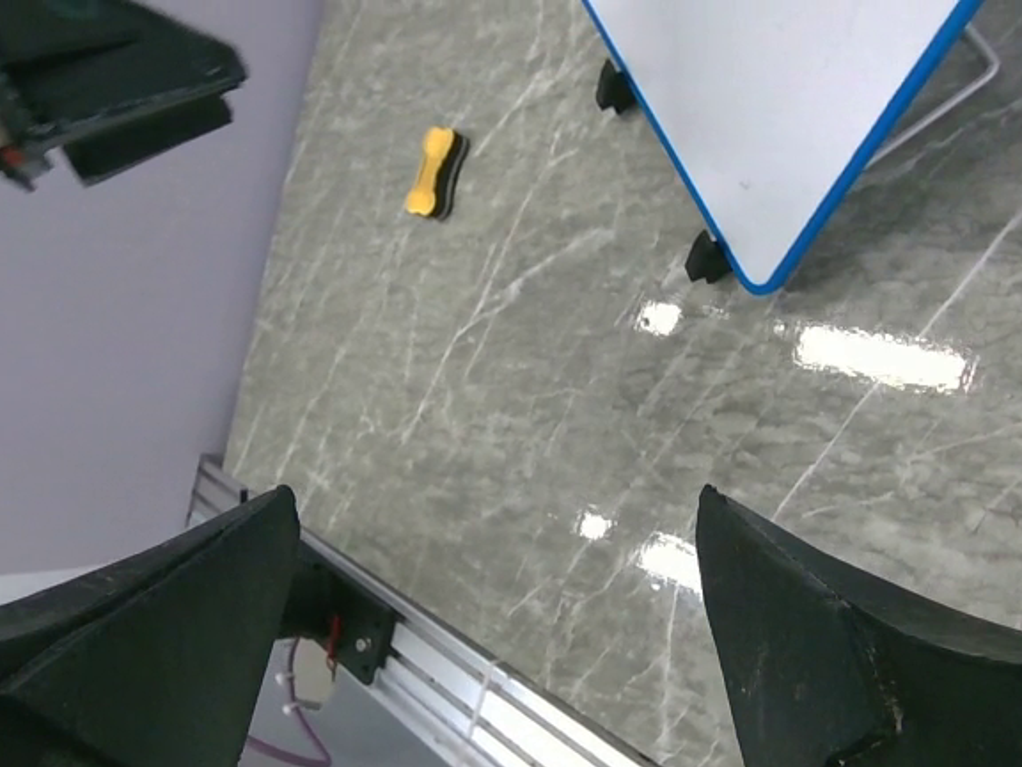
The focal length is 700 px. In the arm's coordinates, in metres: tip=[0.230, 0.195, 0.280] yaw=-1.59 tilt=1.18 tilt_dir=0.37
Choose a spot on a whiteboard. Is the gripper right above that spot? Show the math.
Whiteboard: at (788, 109)
Going straight down, the gripper lands at: (879, 521)
Offset right in the image ~ -0.004 m
Offset up in the image ~ 0.190 m
Image right, in the arm's axes = (cos(yaw), sin(yaw)) = (cos(-1.59), sin(-1.59)) = (-0.019, -1.000)
Image up, in the arm's axes = (-sin(yaw), cos(yaw)) = (1.000, -0.019)
Move = offset right * image right + offset up * image up = -0.004 * (-0.019, -1.000) + 0.190 * (1.000, -0.019) = (0.190, 0.000) m
Goal = tip + move = (0.230, 0.195) + (0.190, 0.000) = (0.420, 0.195) m
Length of the move = sqrt(0.190**2 + 0.000**2) = 0.190 m
Lined up (within 0.02 m)? 0.190 >= 0.02, so no
